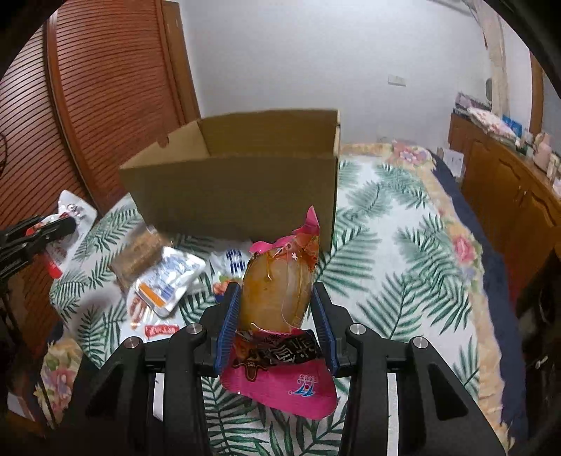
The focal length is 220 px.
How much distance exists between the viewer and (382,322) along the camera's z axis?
0.594 ft

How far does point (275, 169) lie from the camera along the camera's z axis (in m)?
0.198

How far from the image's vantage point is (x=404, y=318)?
0.179 metres

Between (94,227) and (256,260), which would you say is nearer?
(256,260)

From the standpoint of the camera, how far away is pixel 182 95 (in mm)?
1024

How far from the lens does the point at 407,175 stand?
37.7 cm

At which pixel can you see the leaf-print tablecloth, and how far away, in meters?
(396, 281), 0.213 meters

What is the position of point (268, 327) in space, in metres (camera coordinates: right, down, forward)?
(-0.003, 0.044, 0.092)

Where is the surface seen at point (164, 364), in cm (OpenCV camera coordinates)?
(-4.1, 4.9, 6.1)

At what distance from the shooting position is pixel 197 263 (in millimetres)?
246

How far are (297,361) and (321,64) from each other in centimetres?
208.7

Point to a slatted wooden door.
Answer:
(105,88)

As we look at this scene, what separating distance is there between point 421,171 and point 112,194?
58.99 inches

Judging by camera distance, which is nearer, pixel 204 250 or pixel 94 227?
pixel 204 250

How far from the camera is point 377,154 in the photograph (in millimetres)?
1068

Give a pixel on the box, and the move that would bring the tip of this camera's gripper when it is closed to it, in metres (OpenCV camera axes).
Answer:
(238, 186), offset (-0.039, -0.086, 0.094)

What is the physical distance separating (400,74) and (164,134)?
6.341ft

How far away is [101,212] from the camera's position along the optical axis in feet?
2.276

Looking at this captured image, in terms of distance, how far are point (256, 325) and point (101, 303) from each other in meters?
0.282
